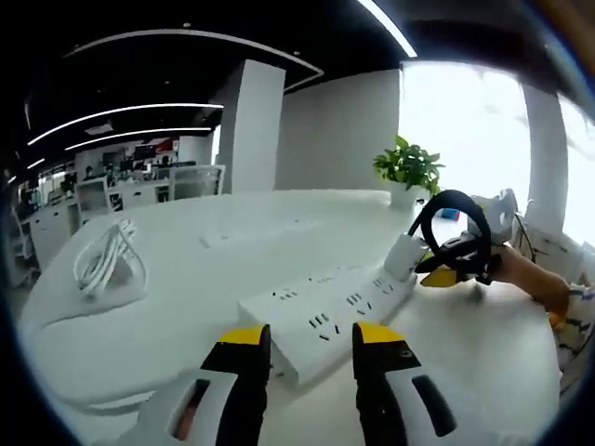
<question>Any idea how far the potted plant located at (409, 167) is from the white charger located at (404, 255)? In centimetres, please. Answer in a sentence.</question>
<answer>The distance from the potted plant located at (409, 167) to the white charger located at (404, 255) is 75.7 centimetres.</answer>
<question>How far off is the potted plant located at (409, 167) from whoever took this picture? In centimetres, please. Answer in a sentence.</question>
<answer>The depth of the potted plant located at (409, 167) is 77.6 centimetres.</answer>
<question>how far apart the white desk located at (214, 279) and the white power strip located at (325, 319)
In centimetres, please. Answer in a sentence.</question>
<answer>Going straight from the white desk located at (214, 279) to the white power strip located at (325, 319) covers 16.1 centimetres.</answer>
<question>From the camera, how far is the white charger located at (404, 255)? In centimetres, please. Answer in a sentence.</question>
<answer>The distance between the camera and the white charger located at (404, 255) comes out to 19.9 centimetres.</answer>
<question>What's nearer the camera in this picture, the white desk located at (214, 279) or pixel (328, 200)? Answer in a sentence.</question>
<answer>Of the white desk located at (214, 279) and pixel (328, 200), the shallower in depth is the white desk located at (214, 279).</answer>
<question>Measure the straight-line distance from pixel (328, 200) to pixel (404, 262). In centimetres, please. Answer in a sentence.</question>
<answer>The real-world distance between pixel (328, 200) and pixel (404, 262) is approximately 72.6 centimetres.</answer>
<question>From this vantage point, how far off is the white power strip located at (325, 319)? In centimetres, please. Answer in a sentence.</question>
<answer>From where the picture was taken, the white power strip located at (325, 319) is about 14.6 centimetres away.</answer>
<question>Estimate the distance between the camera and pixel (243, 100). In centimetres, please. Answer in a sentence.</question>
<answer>The depth at pixel (243, 100) is 209.7 centimetres.</answer>
